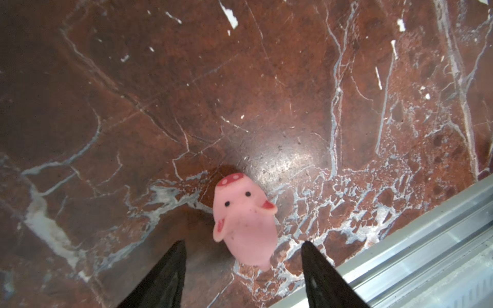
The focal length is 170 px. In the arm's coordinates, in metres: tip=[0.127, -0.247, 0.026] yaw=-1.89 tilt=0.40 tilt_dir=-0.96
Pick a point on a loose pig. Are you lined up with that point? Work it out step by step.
Loose pig: pixel (244, 221)
Where the gripper would land: (244, 253)
Gap right in the image ≈ -0.002 m
Gap up in the image ≈ 0.022 m
Image right, in the arm's axes = (cos(yaw), sin(yaw)) = (cos(-1.89), sin(-1.89)) = (-0.314, -0.949)
Image up, in the arm's axes = (-sin(yaw), cos(yaw)) = (0.949, -0.314)
Move = gap right · image right + gap up · image up = -0.002 · (-0.314, -0.949) + 0.022 · (0.949, -0.314) = (0.022, -0.005) m
Target = tip + move = (0.127, -0.247) + (0.022, -0.005) = (0.149, -0.252) m
Distance to move = √(0.022² + (-0.005)²) = 0.023 m
Lined up (within 0.02 m)? 0.023 ≥ 0.02, so no
